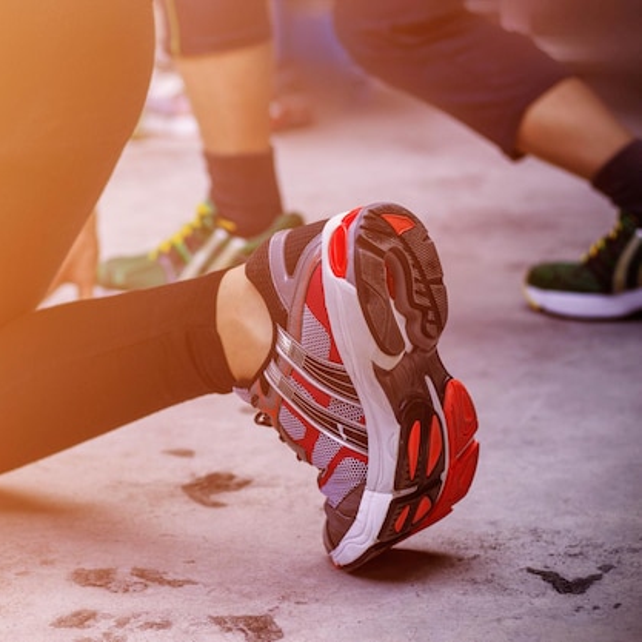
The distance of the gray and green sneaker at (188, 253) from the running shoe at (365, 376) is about 95 cm.
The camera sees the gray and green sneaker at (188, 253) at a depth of 238 cm.
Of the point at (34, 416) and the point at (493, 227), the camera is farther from the point at (493, 227).
